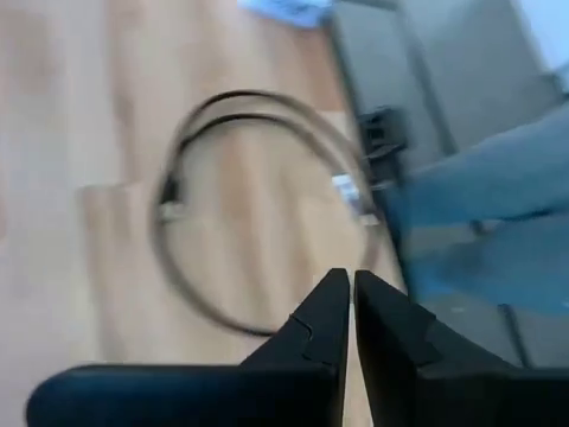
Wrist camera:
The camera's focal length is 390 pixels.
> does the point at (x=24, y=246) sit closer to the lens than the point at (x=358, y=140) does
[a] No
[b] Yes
[b]
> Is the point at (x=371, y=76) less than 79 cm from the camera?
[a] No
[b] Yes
[a]
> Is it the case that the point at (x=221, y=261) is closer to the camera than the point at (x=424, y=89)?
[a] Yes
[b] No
[a]
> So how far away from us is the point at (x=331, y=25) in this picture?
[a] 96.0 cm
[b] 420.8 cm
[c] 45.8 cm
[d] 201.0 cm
[c]
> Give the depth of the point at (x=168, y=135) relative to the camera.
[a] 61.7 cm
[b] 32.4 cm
[b]
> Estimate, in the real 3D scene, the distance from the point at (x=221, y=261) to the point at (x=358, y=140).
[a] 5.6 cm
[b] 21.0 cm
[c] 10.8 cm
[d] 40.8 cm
[b]
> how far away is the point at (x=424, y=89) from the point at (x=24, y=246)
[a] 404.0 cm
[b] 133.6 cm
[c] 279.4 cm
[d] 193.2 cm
[d]
